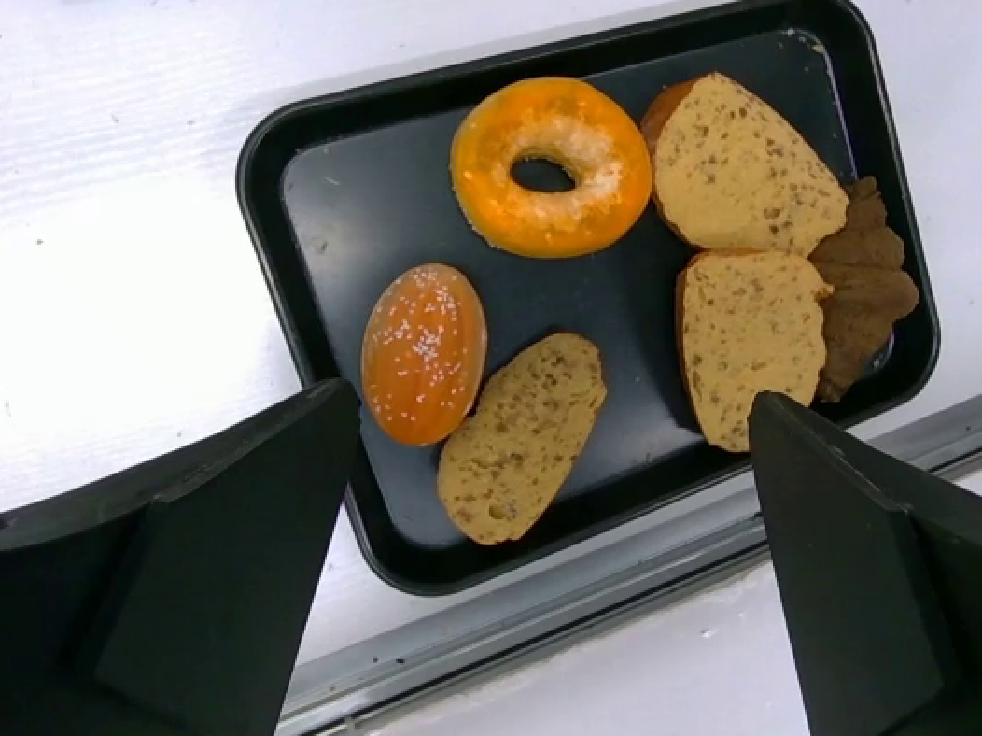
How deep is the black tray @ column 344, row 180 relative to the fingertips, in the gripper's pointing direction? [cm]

19.0

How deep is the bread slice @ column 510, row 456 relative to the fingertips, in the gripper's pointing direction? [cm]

9.0

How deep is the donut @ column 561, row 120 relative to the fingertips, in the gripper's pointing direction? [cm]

20.4

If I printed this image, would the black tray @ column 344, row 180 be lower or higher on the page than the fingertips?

Higher.

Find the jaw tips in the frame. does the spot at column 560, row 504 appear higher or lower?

Lower.

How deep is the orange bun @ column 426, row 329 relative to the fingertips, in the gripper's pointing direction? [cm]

11.7

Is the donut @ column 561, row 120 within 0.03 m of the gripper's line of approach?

No.

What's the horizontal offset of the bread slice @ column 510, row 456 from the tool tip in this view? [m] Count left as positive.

0.027

